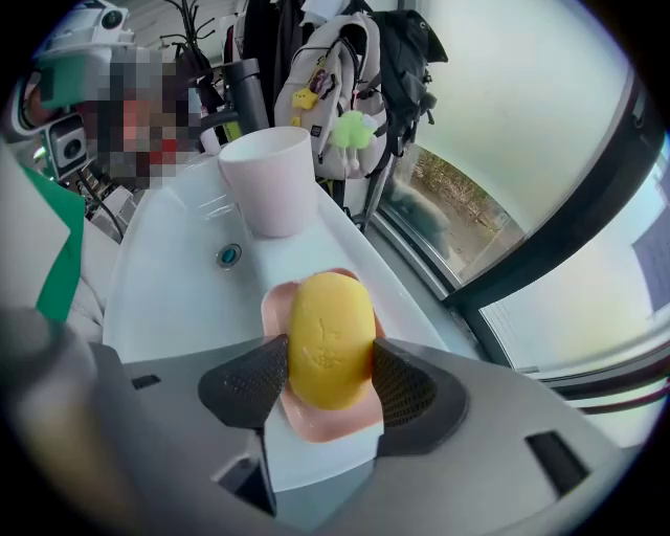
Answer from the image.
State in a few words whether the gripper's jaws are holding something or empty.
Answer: Holding something
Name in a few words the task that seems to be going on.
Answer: Picking up or placing soap on a soap dish
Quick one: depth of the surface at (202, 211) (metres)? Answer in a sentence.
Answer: In this image, the depth of the surface at (202, 211) is roughly 0.348 m.
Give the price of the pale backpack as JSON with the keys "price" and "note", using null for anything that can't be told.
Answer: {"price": null, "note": "The photo doesn't show what the backpack cost."}
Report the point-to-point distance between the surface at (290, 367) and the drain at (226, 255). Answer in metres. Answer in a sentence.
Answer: The 3D distance between the surface at (290, 367) and the drain at (226, 255) comes to 0.319 m.
